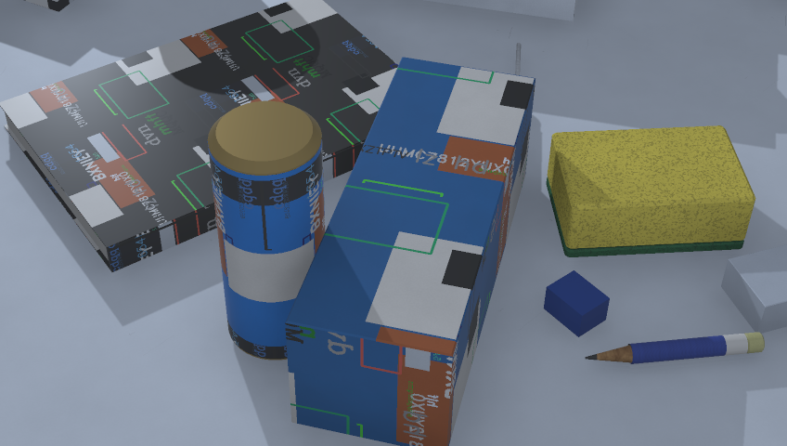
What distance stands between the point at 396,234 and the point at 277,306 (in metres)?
0.069

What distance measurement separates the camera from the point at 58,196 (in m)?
0.754

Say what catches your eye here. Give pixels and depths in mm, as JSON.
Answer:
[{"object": "box", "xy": [411, 257], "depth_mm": 614}, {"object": "book", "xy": [166, 109], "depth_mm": 788}]

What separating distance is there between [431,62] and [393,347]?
8.61 inches

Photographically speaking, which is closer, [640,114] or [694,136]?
[694,136]

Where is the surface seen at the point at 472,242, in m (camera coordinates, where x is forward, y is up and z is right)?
(0.622, -0.010, 0.039)

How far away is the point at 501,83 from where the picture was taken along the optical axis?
72.0 centimetres

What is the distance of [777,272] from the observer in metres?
0.683

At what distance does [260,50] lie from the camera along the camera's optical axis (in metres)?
0.836

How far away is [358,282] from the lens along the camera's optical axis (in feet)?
1.972

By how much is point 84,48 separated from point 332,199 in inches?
9.13

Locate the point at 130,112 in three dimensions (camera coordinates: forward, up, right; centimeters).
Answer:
(78.5, 6.8, -16.3)

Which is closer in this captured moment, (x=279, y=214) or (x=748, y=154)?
(x=279, y=214)

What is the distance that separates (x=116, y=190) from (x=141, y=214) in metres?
0.027

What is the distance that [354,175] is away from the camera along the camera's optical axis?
65.9 cm

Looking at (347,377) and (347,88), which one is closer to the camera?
(347,377)

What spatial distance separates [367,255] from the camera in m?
0.615

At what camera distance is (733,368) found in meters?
0.662
